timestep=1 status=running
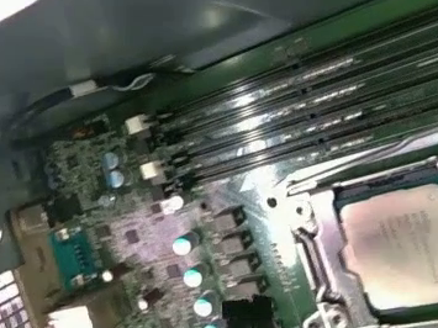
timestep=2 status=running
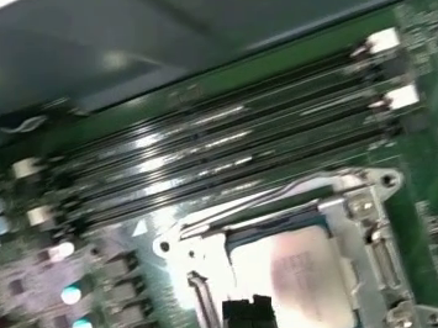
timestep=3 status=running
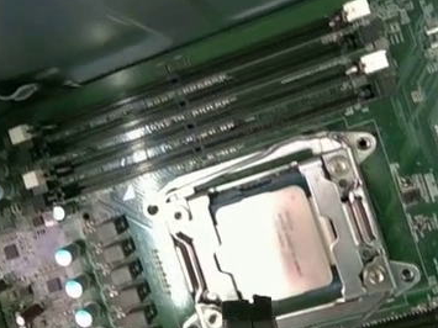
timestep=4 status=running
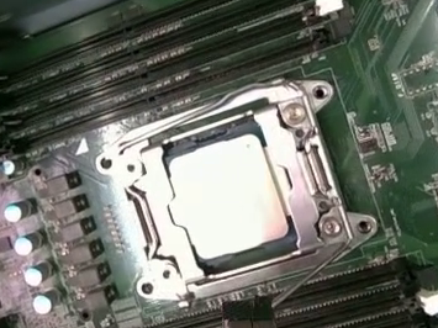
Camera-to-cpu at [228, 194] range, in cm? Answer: 19.5 cm
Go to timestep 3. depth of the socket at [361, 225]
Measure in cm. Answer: 19.6 cm
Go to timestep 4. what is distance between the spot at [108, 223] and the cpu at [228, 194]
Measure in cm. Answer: 5.6 cm
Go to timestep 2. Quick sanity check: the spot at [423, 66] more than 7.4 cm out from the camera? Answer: Yes
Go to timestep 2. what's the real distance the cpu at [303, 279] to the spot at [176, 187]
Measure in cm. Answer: 6.2 cm
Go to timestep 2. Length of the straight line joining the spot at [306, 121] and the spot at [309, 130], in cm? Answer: 0.4 cm
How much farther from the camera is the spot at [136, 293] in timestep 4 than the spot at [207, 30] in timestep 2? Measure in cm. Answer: 7.7 cm
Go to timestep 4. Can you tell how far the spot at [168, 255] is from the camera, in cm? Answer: 20.7 cm
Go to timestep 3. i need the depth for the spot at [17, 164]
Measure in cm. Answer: 22.9 cm
